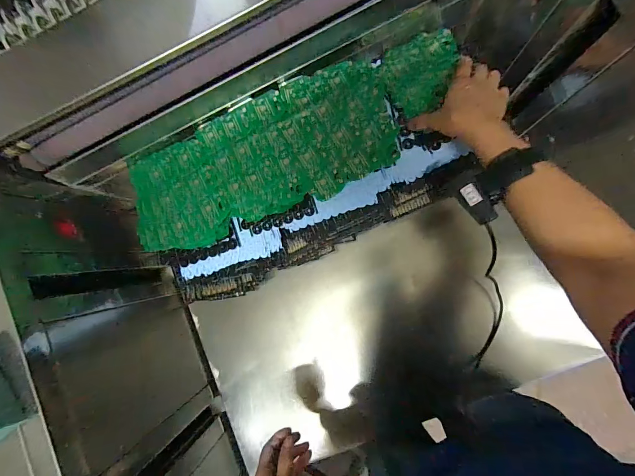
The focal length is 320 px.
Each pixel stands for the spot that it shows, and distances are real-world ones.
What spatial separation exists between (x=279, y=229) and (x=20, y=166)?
1.241 feet

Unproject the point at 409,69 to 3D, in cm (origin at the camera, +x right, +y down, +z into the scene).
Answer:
(14.6, -26.8, 50.6)

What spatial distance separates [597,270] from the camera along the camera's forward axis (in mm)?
291

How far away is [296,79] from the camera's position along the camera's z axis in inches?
18.61

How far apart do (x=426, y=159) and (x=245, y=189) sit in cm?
28.9

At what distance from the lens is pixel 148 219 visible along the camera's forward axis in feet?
1.67

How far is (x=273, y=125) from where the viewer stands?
1.550 feet

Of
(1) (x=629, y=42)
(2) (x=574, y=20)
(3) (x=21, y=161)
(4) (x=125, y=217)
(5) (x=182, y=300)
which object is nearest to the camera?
(1) (x=629, y=42)

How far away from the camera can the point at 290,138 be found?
0.47 metres

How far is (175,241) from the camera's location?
1.646 ft

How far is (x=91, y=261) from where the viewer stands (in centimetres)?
54.6

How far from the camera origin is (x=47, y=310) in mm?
432

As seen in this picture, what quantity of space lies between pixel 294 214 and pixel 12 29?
1.593ft

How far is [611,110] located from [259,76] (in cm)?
45.1

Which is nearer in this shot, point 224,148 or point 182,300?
point 224,148

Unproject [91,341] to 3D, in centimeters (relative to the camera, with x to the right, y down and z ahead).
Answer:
(-35.6, 16.3, 50.3)

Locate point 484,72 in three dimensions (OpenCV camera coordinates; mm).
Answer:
(230, -228, 439)

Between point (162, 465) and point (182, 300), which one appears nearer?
point (162, 465)

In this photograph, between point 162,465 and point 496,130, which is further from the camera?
point 162,465

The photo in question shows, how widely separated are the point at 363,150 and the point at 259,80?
7.64 inches

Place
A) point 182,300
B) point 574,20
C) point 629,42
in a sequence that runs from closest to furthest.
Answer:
point 629,42, point 574,20, point 182,300

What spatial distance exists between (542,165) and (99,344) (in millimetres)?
672

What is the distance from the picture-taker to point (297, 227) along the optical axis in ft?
1.78
